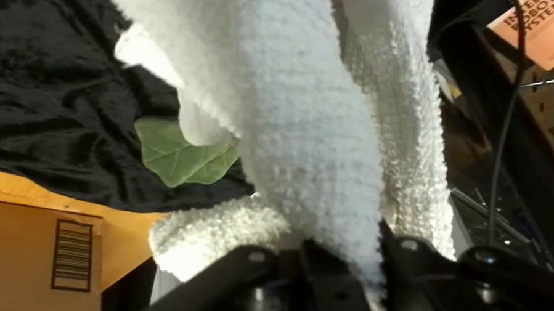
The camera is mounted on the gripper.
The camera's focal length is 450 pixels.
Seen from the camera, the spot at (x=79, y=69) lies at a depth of 32.1 cm.
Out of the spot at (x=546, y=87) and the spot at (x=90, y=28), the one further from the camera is the spot at (x=546, y=87).
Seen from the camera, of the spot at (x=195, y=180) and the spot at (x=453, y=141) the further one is the spot at (x=453, y=141).
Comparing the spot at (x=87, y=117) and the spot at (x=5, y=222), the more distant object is the spot at (x=5, y=222).
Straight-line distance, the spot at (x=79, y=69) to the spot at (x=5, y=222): 20.6 cm.
